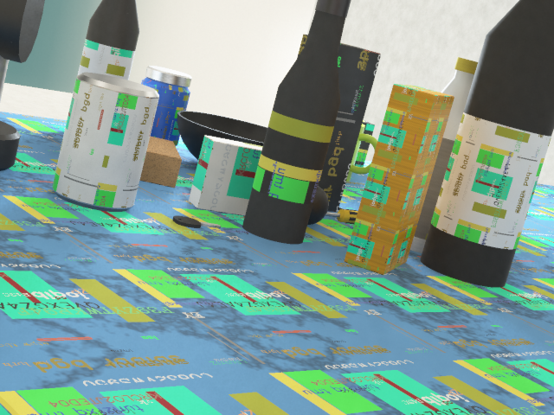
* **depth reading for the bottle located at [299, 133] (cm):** 93.3
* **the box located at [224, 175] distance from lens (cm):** 100.7
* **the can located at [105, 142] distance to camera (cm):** 87.8
